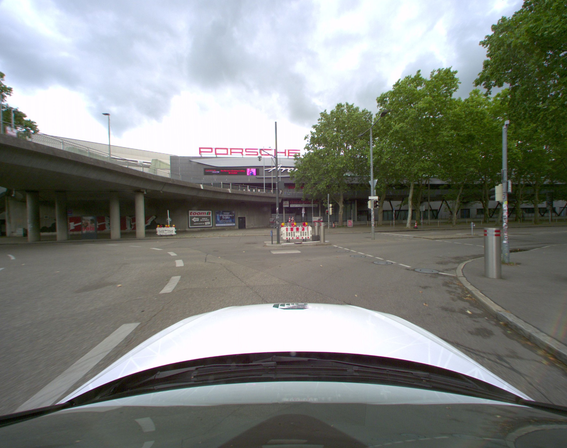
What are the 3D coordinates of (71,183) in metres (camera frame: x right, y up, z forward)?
(-19.37, 3.48, 19.02)

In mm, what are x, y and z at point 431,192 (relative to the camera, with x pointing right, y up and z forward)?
(26951, 5592, 39566)

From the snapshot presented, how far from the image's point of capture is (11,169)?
14.2 meters

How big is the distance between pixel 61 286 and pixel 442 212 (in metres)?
71.9

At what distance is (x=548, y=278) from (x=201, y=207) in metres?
35.3

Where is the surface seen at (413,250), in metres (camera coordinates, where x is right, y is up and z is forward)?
(6.47, -1.38, 10.89)

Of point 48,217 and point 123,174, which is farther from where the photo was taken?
point 48,217

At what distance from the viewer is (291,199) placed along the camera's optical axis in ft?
139

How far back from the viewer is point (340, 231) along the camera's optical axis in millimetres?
27190

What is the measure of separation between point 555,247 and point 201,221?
117 feet

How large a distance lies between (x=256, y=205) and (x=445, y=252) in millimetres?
34137

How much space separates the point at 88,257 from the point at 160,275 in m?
6.79

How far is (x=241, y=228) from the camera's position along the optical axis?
129 ft

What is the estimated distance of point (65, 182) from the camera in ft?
61.5

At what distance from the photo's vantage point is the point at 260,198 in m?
36.6

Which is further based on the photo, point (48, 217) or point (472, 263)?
point (48, 217)

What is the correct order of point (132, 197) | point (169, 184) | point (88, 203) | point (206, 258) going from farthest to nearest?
point (88, 203) > point (132, 197) > point (169, 184) > point (206, 258)

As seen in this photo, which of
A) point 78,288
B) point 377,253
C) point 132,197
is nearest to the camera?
point 78,288

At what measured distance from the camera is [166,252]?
11.4m

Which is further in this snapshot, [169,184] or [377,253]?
[169,184]

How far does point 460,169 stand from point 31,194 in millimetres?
45864

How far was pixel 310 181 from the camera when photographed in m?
34.0

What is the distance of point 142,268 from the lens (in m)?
7.40
